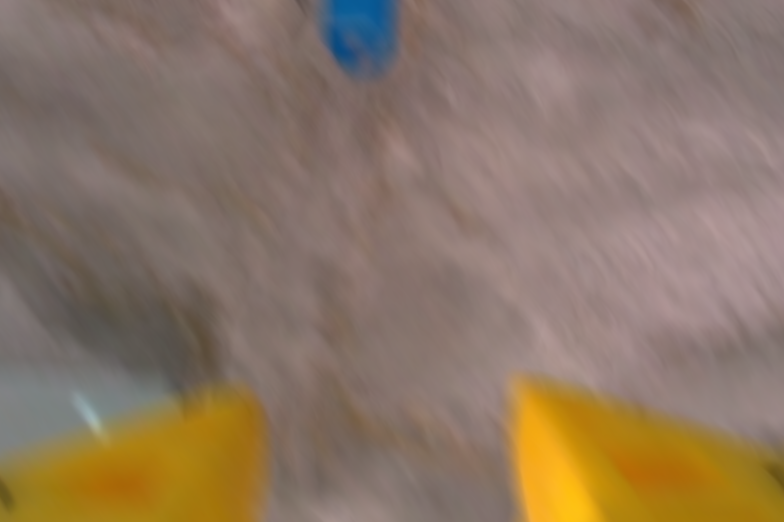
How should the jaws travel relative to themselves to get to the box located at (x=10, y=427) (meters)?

0.143 meters to the left, 0.109 meters down, 0.099 meters forward

